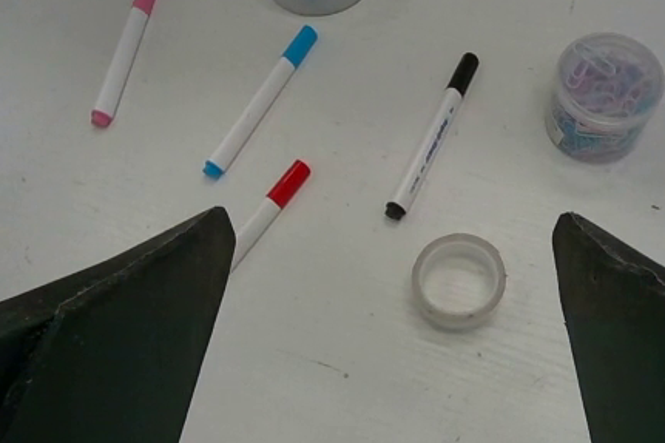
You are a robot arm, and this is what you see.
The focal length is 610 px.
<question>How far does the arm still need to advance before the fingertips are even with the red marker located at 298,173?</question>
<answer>14.5 centimetres.</answer>
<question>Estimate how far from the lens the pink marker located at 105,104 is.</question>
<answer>39.9 centimetres.</answer>
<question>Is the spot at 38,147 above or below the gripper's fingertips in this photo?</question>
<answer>Above.</answer>
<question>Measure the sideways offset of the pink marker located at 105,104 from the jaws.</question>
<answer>Left: 20.2 centimetres.</answer>
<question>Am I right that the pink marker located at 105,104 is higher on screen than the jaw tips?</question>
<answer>Yes.</answer>
